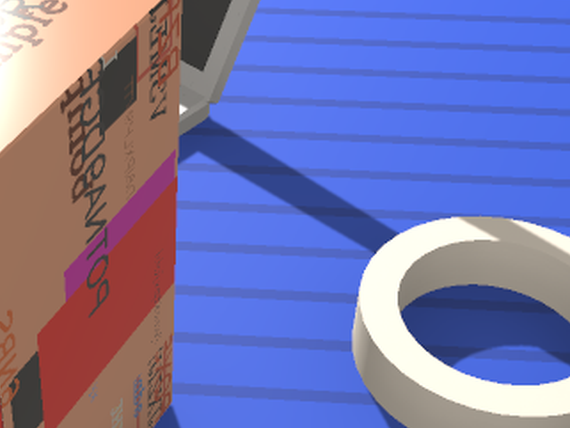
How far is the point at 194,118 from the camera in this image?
0.59 m

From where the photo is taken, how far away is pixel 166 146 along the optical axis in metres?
0.38

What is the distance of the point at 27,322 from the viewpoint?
0.33 m

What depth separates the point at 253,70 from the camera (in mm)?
635

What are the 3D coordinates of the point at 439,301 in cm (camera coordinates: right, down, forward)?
(6.1, 3.5, 52.1)

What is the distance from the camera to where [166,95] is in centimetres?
37.0

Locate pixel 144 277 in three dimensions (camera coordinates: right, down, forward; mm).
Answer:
(-44, 20, 401)

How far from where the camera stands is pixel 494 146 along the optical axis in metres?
0.60

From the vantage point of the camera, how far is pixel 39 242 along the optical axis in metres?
0.33

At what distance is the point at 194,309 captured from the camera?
506 mm

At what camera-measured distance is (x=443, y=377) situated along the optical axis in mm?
456
